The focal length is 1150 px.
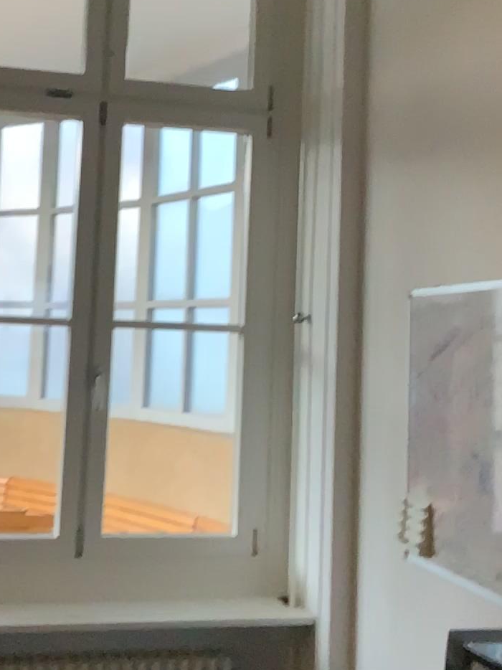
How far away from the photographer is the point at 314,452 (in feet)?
12.3

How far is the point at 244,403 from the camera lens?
13.8 feet

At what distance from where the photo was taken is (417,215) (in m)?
3.03

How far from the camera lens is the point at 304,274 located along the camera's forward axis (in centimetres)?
387

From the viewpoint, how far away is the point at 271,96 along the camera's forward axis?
4109mm

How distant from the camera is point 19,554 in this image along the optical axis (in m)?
3.88

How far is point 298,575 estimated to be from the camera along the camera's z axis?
12.9 feet

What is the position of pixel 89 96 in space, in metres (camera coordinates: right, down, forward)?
(-0.57, -0.84, 3.98)

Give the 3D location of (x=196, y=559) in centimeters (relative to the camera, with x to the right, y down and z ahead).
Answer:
(-19, 78, 412)

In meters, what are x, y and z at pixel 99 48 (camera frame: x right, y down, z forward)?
(-0.54, -1.01, 3.97)

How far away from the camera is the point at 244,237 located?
422 centimetres

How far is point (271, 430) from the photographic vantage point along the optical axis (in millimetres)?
4127
